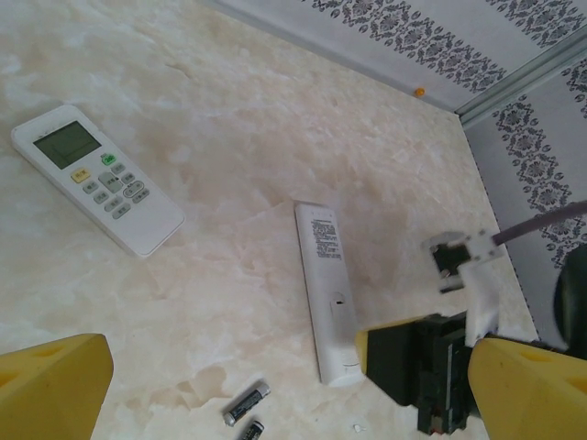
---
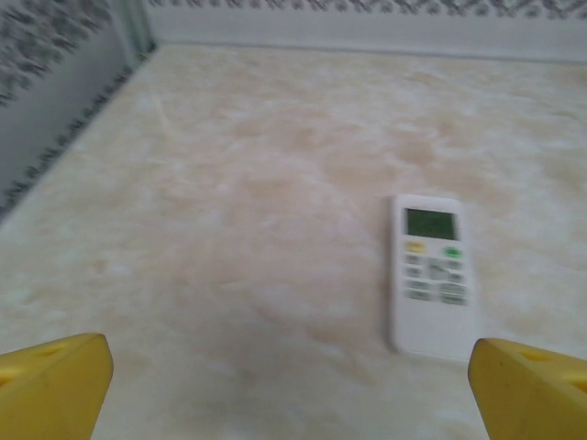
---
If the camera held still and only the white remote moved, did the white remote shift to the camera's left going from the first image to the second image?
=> no
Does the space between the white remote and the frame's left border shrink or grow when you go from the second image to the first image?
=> shrink
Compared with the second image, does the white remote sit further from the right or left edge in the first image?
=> right
